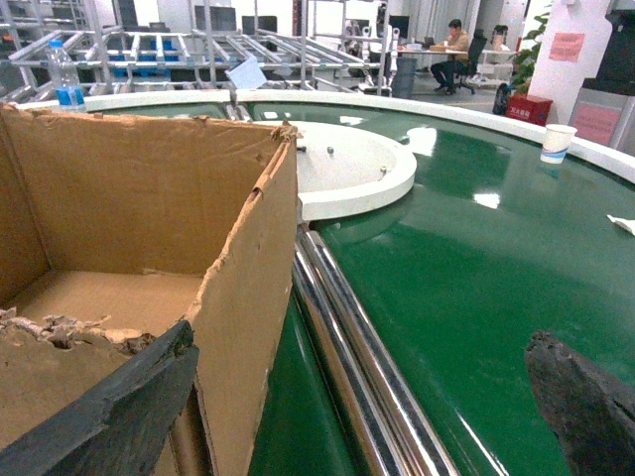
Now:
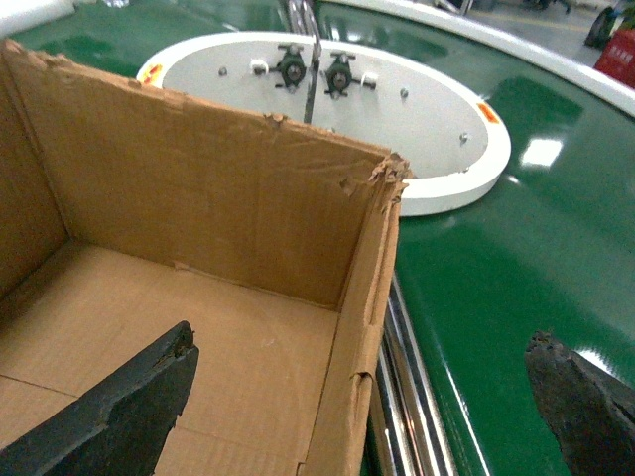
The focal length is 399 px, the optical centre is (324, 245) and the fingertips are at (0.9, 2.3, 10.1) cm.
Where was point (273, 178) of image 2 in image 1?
[207, 166]
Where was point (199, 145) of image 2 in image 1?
[150, 152]
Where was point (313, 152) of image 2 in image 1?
[232, 138]
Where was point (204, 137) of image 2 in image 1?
[153, 144]
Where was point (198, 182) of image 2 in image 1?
[153, 185]
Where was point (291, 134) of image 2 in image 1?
[214, 127]
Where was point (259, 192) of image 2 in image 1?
[200, 181]
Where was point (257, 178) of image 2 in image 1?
[196, 169]
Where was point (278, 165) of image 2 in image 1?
[209, 154]
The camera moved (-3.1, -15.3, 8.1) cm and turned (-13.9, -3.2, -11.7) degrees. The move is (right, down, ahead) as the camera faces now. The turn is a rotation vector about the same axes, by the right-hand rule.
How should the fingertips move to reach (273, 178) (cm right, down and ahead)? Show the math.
Match in image 1: (207, 166)
Lens distortion: small
Corrected for the turn = (207, 166) rotated by (13.9, 3.2, 11.7) degrees = (252, 38)
Shift in y = 38 − 178 = -140 px
Pixels from centre = 38 − 245 = -207 px
Depth = (focal length × move down − pixels from centre × move ahead) / shift = (399 × (-15.3) − (-207) × 8.1) / (-140) = (-6104.7 − (-1676.7)) / (-140) = -4428 / (-140) = 31.6 cm
Right of the camera = (x − centre x) × depth / focal length = (273 − 324) × 31.6 / 399 = -4.0 cm
Down from the camera = (y − centre y) × depth / focal length = (178 − 245) × 31.6 / 399 = -5.3 cm
From the fingertips = (right, down, depth) − fingertips = (-4.0, -5.3, 31.6) − (0.9, 2.3, 10.1) = (-4.9, -7.6, 21.5) cm
Between the fingers? no
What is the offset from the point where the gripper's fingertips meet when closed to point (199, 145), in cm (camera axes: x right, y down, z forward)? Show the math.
Match in image 1: (150, 152)
Lens distortion: small
Corrected for the turn = (150, 152) rotated by (13.9, 3.2, 11.7) degrees = (194, 10)
Shift in y = 10 − 145 = -135 px
Pixels from centre = 10 − 245 = -235 px
Depth = (focal length × move down − pixels from centre × move ahead) / shift = (399 × (-15.3) − (-235) × 8.1) / (-135) = (-6104.7 − (-1903.5)) / (-135) = -4201.2 / (-135) = 31.1 cm
Right of the camera = (x − centre x) × depth / focal length = (199 − 324) × 31.1 / 399 = -9.7 cm
Down from the camera = (y − centre y) × depth / focal length = (145 − 245) × 31.1 / 399 = -7.8 cm
From the fingertips = (right, down, depth) − fingertips = (-9.7, -7.8, 31.1) − (0.9, 2.3, 10.1) = (-10.6, -10.1, 21.0) cm
Between the fingers? no
